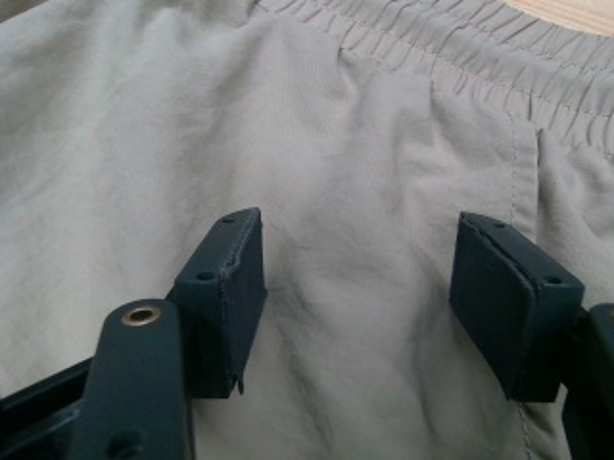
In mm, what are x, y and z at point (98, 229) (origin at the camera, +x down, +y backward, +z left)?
(0, -108, 52)

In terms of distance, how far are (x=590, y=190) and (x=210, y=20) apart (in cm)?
15.9

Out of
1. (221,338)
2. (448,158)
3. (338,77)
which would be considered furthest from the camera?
(338,77)

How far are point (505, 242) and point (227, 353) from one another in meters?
0.054

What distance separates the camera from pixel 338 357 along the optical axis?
89 mm

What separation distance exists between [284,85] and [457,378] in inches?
4.26

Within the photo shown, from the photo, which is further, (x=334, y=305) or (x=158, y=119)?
(x=158, y=119)

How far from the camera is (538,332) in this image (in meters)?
0.065

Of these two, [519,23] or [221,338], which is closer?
[221,338]

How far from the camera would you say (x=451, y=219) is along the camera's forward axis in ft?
0.350

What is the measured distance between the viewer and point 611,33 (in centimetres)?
16.9

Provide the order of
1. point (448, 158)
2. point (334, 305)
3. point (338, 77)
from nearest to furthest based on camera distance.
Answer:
point (334, 305), point (448, 158), point (338, 77)

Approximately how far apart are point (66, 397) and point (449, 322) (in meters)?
0.074

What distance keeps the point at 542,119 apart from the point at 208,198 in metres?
0.114

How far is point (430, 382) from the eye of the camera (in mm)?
87

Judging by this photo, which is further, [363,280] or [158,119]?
[158,119]

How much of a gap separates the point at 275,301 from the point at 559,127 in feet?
0.369

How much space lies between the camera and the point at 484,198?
0.364ft

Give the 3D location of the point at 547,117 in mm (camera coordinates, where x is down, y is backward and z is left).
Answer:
(-39, -139, -83)

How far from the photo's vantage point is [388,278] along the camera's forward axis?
3.83 inches

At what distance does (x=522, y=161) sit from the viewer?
4.69 inches

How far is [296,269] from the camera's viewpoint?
0.100m

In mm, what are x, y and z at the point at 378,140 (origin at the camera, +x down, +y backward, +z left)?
(-28, -129, -23)
